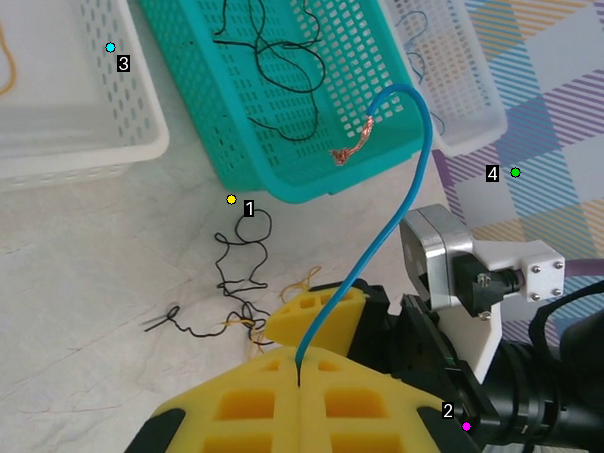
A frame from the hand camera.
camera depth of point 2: 0.161 m
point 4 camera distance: 0.607 m
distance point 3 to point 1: 0.159 m
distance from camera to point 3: 0.270 m
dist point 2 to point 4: 0.560 m
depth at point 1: 0.364 m
